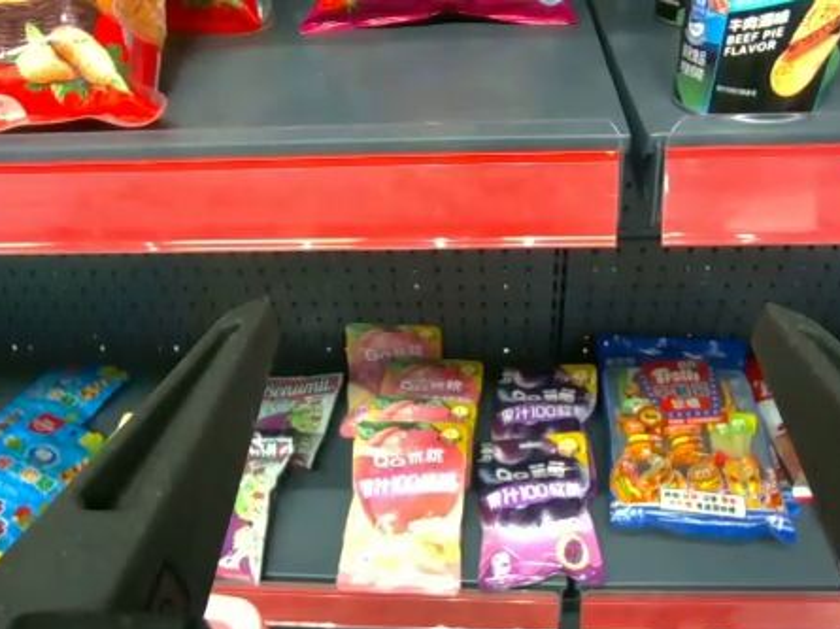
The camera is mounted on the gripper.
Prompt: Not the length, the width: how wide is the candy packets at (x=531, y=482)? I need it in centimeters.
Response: 9.8cm

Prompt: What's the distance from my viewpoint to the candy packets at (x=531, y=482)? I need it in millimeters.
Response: 596mm

